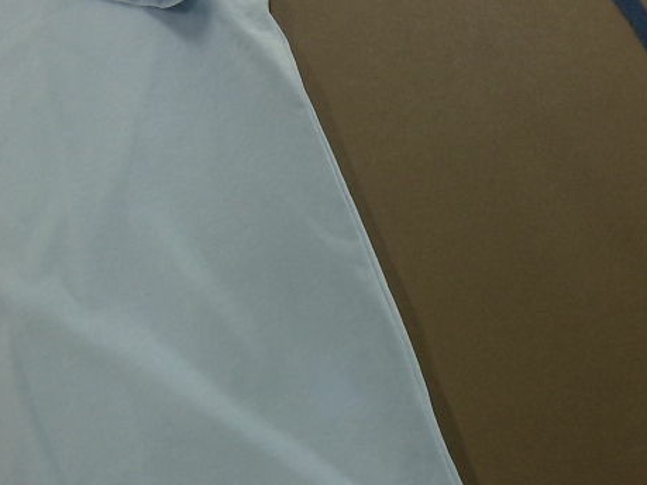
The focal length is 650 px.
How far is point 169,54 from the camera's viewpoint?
1.202ft

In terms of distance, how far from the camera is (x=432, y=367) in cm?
28.2

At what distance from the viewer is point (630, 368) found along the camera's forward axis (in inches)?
10.09

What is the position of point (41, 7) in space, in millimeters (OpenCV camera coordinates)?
(-172, -144, 406)

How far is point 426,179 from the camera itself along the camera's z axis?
11.90 inches

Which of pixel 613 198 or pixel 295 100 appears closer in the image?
pixel 613 198

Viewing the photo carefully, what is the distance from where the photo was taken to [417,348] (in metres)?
0.29

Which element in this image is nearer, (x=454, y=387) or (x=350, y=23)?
(x=454, y=387)

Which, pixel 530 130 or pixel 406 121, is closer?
pixel 530 130

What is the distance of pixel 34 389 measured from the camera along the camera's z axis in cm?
34.3

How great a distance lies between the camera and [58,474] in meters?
0.33

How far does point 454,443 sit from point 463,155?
0.419 feet

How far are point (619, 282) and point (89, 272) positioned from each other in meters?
0.26

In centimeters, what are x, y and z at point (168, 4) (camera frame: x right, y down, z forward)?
(-8.7, -13.4, 37.1)

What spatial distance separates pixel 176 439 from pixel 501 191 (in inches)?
7.44

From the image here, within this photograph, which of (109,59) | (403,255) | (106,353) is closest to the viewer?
(403,255)

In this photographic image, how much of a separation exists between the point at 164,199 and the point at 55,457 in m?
0.14

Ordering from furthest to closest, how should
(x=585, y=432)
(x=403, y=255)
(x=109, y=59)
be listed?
(x=109, y=59)
(x=403, y=255)
(x=585, y=432)

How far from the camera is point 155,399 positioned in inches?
12.55

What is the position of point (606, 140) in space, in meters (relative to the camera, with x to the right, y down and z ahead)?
(0.124, -0.045, 0.279)

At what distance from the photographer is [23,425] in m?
0.34

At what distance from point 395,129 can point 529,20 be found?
0.266 ft

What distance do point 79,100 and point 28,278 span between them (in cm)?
10.4
